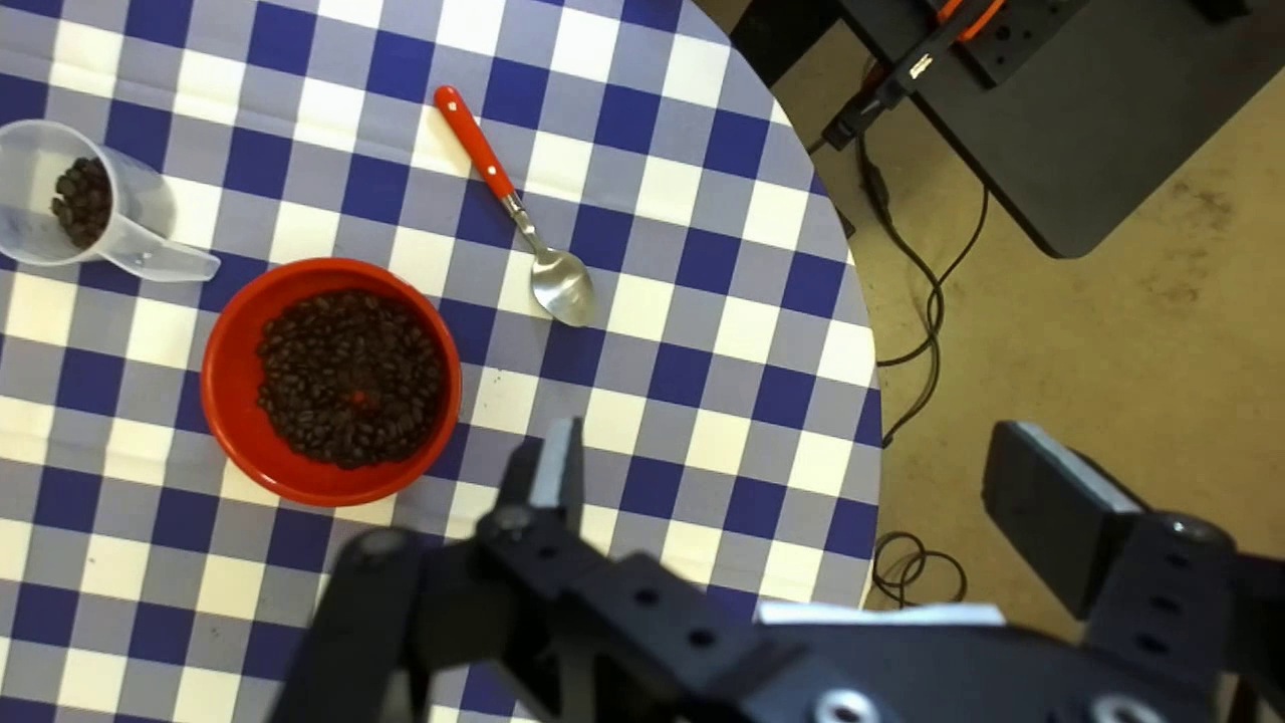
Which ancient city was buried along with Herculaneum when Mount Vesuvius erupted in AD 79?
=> Pompeii
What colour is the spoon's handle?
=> The spoon's handle is red.
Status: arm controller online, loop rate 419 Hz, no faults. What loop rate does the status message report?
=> 419 Hz
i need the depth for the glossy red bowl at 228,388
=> ~47.7 centimeters
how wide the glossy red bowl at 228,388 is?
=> ~16.1 centimeters
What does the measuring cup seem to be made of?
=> Translucent plastic
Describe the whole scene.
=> A round table with a checked cloth holds a bowl of coffee beans, a spoon and a clear scoop with a few more beans in it. Dark gripper fingers reach in from the bottom of the view. Beyond the table there is a tan floor with black cables and a dark flat platform.
